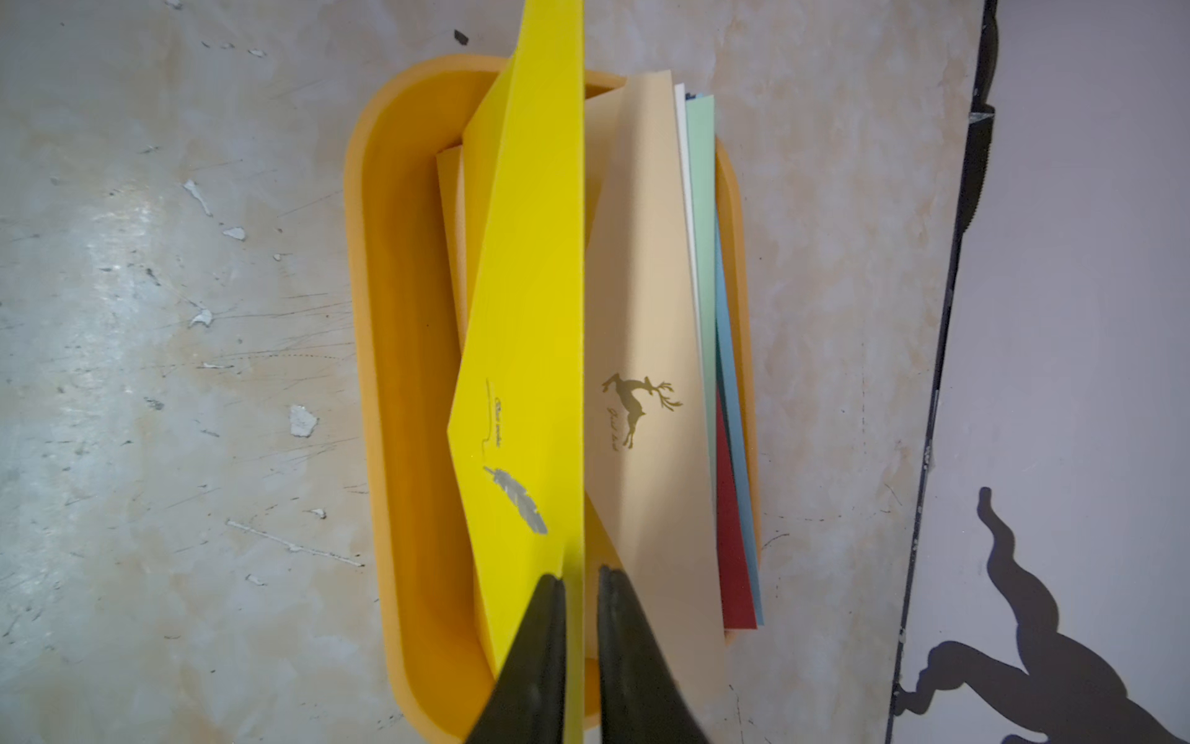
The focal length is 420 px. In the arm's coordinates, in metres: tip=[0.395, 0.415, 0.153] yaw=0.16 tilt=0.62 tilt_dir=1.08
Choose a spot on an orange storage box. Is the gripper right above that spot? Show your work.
Orange storage box: at (415, 117)
Spot straight below the gripper: (583, 595)
Gap right in the picture: about -0.036 m
Gap up in the picture: about 0.136 m
Picture right, in the arm's axes = (cos(yaw), sin(yaw)) = (cos(0.16), sin(0.16)) = (0.987, 0.159)
Picture up, in the arm's axes = (-sin(yaw), cos(yaw)) = (-0.159, 0.987)
Move = gap right * picture right + gap up * picture up = -0.036 * (0.987, 0.159) + 0.136 * (-0.159, 0.987) = (-0.057, 0.129) m
Goal = tip + move = (0.395, 0.415) + (-0.057, 0.129) = (0.338, 0.544) m
Length of the move = sqrt((-0.057)^2 + 0.129^2) = 0.141 m
Lined up (within 0.02 m)? 0.141 >= 0.02, so no
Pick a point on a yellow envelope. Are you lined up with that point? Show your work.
Yellow envelope: at (514, 429)
Spot straight below the gripper: (583, 595)
Gap right in the picture: about -0.009 m
Gap up in the picture: about 0.032 m
Picture right, in the arm's axes = (cos(yaw), sin(yaw)) = (cos(0.16), sin(0.16)) = (0.987, 0.159)
Picture up, in the arm's axes = (-sin(yaw), cos(yaw)) = (-0.159, 0.987)
Move = gap right * picture right + gap up * picture up = -0.009 * (0.987, 0.159) + 0.032 * (-0.159, 0.987) = (-0.014, 0.030) m
Goal = tip + move = (0.395, 0.415) + (-0.014, 0.030) = (0.381, 0.445) m
Length of the move = sqrt((-0.014)^2 + 0.030^2) = 0.033 m
Lined up (within 0.02 m)? 0.033 >= 0.02, so no
